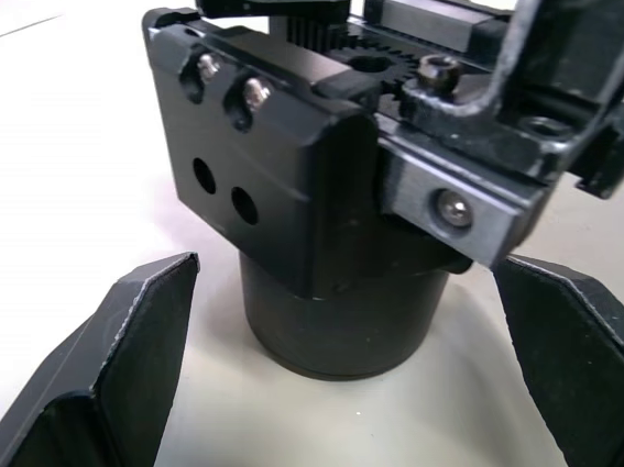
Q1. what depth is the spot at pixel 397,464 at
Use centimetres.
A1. About 8.3 centimetres.

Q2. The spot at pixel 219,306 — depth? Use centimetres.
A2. About 10.8 centimetres.

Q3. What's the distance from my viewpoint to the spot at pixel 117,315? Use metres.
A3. About 0.066 metres.

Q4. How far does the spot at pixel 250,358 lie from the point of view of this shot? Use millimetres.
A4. About 99 millimetres.

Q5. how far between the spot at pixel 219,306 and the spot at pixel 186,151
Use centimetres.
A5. About 4.6 centimetres.

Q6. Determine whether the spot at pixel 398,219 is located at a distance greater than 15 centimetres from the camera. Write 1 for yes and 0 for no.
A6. 0

